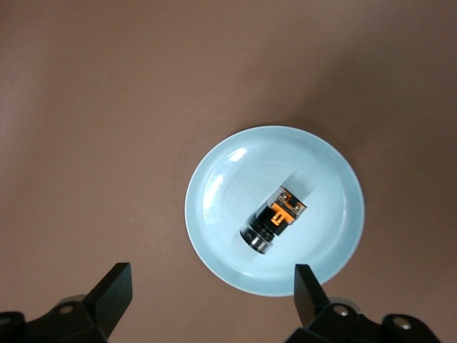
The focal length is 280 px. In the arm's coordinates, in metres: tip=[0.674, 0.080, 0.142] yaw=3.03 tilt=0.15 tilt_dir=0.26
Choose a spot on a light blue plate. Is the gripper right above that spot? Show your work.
Light blue plate: pixel (246, 167)
Going straight down, the gripper lands at: (240, 211)
Error right in the picture ~ 0.007 m
Error up in the picture ~ 0.050 m
Picture right, in the arm's axes = (cos(yaw), sin(yaw)) = (cos(3.03), sin(3.03)) = (-0.994, 0.111)
Picture up, in the arm's axes = (-sin(yaw), cos(yaw)) = (-0.111, -0.994)
Move = error right * picture right + error up * picture up = 0.007 * (-0.994, 0.111) + 0.050 * (-0.111, -0.994) = (-0.013, -0.049) m
New position = tip + move = (0.674, 0.080) + (-0.013, -0.049) = (0.661, 0.031) m
Distance to move = sqrt((-0.013)**2 + (-0.049)**2) = 0.051 m
Lined up (within 0.02 m)? 0.051 >= 0.02, so no
